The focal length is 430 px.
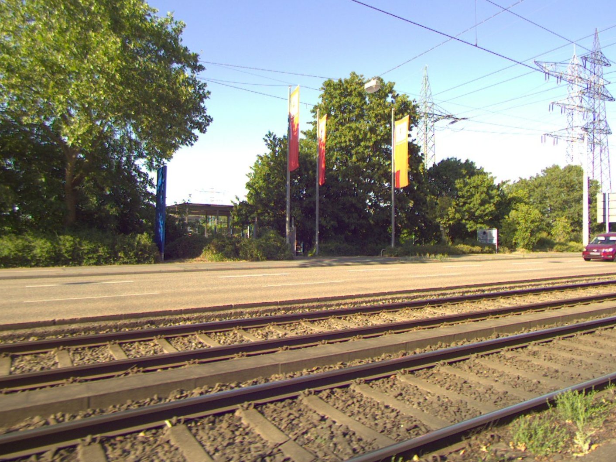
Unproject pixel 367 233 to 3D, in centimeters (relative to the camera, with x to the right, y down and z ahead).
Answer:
(475, 20, 3514)

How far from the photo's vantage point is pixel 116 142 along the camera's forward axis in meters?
24.5

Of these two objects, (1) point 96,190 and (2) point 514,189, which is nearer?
(1) point 96,190

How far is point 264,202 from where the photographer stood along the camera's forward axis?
107 ft

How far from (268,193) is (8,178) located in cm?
1876

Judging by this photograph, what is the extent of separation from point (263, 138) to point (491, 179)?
87.4 feet

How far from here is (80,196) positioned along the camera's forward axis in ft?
66.3

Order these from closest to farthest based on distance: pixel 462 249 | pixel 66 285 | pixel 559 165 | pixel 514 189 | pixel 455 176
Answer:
pixel 66 285 < pixel 462 249 < pixel 455 176 < pixel 514 189 < pixel 559 165

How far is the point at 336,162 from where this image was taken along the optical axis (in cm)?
3672

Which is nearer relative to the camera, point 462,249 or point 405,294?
point 405,294

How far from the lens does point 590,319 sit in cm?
864

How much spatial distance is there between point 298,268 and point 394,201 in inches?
683

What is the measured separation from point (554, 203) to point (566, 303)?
4925 cm

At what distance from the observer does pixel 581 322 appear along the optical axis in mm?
7587

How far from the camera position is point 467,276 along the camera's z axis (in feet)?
50.9

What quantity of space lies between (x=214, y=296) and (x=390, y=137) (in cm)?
2777

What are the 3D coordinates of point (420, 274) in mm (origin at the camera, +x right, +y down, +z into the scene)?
(4091, 1532, 16141)

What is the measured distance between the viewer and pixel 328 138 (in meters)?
33.6

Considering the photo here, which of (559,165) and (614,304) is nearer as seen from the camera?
(614,304)

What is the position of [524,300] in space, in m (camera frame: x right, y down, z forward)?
(5.29, 1.64, 10.97)

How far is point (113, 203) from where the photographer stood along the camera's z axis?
2298 cm

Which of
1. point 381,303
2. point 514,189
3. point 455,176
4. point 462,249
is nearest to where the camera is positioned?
point 381,303

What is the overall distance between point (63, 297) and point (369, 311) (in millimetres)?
7381
